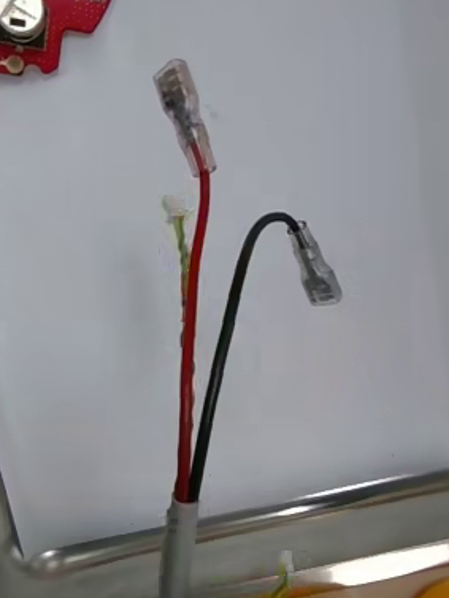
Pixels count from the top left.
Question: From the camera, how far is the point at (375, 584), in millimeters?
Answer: It's roughly 279 mm from the lens.

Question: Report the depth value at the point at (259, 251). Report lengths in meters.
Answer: Its depth is about 0.242 m.

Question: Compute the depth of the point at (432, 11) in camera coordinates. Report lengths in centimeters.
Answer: It's 23.3 cm away.

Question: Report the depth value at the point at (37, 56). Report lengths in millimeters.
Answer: Around 217 mm.

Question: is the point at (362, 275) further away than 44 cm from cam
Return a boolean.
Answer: False

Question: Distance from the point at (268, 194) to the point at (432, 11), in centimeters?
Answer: They're about 8.6 cm apart.

